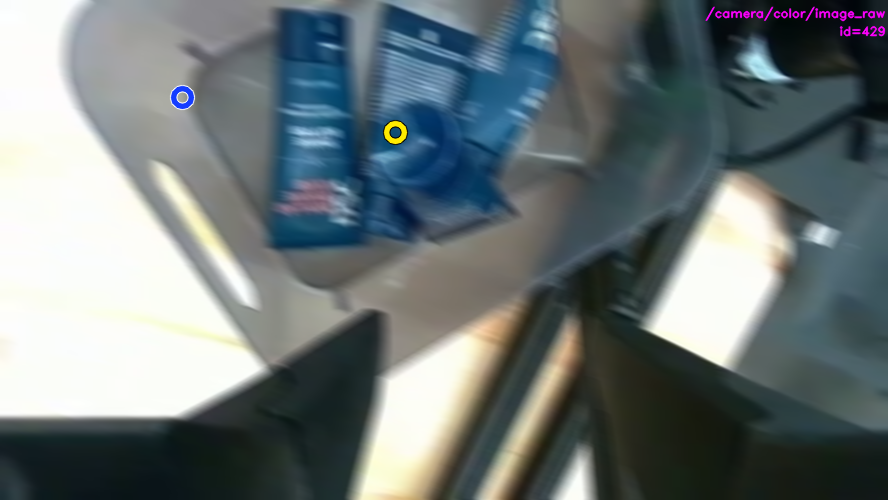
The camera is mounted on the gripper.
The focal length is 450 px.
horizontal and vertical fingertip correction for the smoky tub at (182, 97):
left by 12.2cm, up by 5.0cm
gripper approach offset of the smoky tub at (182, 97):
10.4cm
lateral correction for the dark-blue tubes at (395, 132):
left by 3.0cm
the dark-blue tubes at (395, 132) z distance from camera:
17.5cm
